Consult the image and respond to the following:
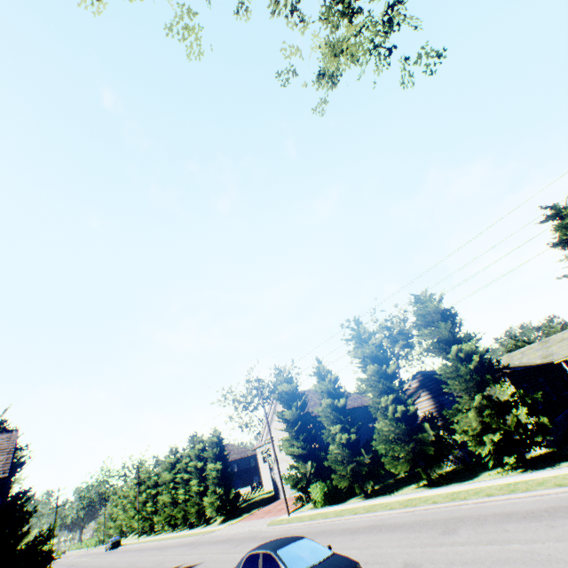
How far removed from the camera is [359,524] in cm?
1466

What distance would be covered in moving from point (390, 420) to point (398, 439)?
1552mm

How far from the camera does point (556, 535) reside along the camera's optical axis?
7531 mm

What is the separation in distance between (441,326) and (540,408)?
358 inches

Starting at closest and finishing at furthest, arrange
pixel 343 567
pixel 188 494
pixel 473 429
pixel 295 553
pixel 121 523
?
pixel 343 567
pixel 295 553
pixel 473 429
pixel 188 494
pixel 121 523

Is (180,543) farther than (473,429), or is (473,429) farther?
(180,543)

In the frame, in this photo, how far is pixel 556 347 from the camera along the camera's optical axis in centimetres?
2555

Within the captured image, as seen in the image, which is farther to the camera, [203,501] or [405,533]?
[203,501]

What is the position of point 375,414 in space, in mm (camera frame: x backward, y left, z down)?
(-19469, -6297, 8974)

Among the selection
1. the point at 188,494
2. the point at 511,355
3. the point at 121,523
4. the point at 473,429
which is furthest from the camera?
the point at 121,523

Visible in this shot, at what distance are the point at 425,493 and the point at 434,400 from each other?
7231mm

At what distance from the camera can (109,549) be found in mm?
51562

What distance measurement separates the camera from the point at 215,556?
18.4 meters

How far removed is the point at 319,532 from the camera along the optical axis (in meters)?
15.9

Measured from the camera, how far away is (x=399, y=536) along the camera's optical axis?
11.2 metres

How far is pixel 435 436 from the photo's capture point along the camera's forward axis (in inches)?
764

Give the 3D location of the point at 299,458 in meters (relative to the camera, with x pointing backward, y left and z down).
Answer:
(-25.89, -1.42, 15.90)

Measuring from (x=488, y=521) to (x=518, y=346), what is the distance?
1561 inches

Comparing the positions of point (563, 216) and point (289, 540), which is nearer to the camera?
point (289, 540)

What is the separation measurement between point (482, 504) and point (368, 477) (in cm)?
1151

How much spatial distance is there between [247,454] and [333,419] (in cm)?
5979

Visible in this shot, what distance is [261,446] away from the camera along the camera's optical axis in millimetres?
46625

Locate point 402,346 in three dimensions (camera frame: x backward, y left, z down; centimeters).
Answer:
(-4719, -1969, 1040)
